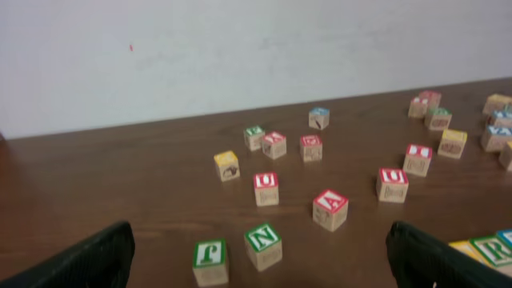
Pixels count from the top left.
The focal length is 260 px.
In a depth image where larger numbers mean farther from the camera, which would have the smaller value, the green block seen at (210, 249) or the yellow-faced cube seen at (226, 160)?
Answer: the green block
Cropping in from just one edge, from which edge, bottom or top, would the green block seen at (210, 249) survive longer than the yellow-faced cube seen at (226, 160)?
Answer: top
